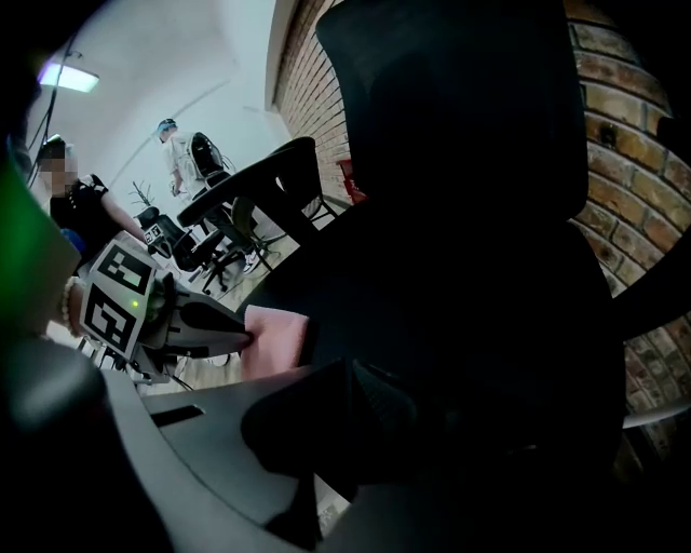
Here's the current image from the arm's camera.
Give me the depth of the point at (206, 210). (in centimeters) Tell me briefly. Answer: Maybe 18.8 centimetres.
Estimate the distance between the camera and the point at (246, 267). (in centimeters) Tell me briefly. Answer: Looks like 165.8 centimetres.
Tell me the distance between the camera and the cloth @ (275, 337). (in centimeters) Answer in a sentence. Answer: I'd estimate 19.2 centimetres.
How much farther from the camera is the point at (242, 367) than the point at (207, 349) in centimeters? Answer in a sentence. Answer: That's about 4.0 centimetres.
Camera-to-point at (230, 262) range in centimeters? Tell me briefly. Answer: Close to 183.0 centimetres.
